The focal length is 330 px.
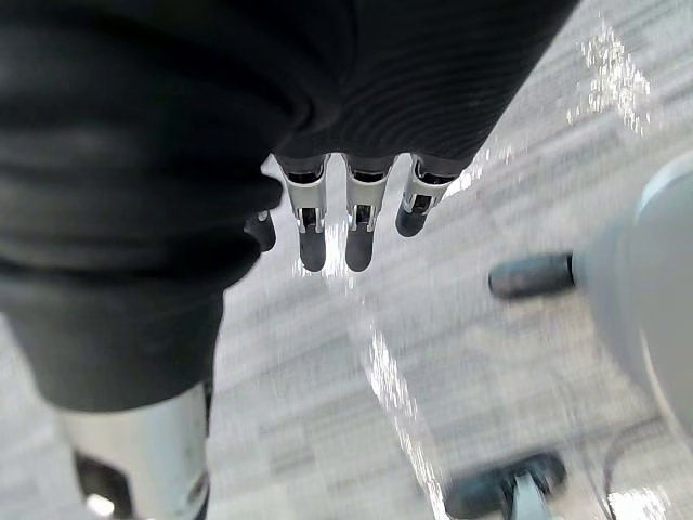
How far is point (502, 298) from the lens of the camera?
511 millimetres

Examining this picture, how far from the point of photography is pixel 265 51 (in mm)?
43

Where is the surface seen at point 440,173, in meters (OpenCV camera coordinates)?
(0.035, -0.033, 0.110)

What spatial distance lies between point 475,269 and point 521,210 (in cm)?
11.5

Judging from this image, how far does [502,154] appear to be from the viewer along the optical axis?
53.4cm

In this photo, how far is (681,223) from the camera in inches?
7.73

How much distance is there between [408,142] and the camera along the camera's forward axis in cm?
7.7

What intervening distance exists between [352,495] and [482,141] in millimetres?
635

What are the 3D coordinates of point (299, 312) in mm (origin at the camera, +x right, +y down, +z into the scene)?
(-71, 77, 616)

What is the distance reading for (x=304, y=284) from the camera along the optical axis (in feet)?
2.022

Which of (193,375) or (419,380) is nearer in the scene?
(193,375)

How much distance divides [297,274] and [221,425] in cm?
35.3

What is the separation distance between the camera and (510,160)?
20.87 inches

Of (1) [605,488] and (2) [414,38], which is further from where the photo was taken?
(1) [605,488]

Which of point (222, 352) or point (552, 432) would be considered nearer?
point (552, 432)

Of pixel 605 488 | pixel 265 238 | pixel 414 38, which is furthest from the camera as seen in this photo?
pixel 605 488

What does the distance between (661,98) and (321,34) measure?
690 millimetres

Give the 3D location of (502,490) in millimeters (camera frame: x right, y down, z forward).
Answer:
(248, 327, 484)

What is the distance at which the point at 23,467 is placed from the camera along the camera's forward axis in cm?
89.5

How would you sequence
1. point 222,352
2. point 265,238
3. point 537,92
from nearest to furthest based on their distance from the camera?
1. point 265,238
2. point 537,92
3. point 222,352

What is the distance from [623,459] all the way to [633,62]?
59.7cm

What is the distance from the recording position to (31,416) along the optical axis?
89.7cm

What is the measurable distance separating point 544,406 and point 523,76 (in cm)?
56.1
